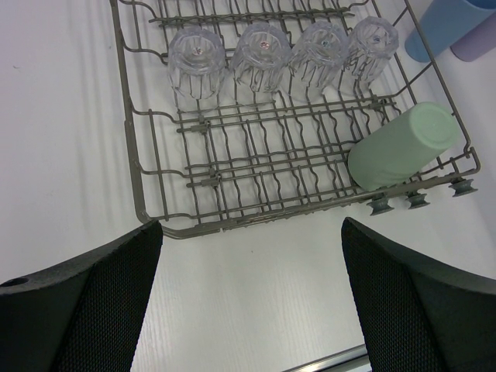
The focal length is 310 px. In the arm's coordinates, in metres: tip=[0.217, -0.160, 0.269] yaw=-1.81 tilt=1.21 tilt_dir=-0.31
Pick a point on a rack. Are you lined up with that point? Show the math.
Rack: pixel (130, 138)
Going straight down, the gripper lands at: (217, 265)
Gap right in the picture ≈ -0.105 m
Gap up in the picture ≈ 0.129 m
Picture right, in the arm's axes = (cos(yaw), sin(yaw)) = (cos(-1.81), sin(-1.81)) = (-0.237, -0.972)
Picture up, in the arm's axes = (-sin(yaw), cos(yaw)) = (0.972, -0.237)
Move = gap right × picture right + gap up × picture up = -0.105 × (-0.237, -0.972) + 0.129 × (0.972, -0.237) = (0.150, 0.071) m
Target = tip + move = (0.217, -0.160) + (0.150, 0.071) = (0.367, -0.089) m
Distance to move = √(0.150² + 0.071²) = 0.166 m
Lined up (within 0.02 m)? 0.166 ≥ 0.02, so no
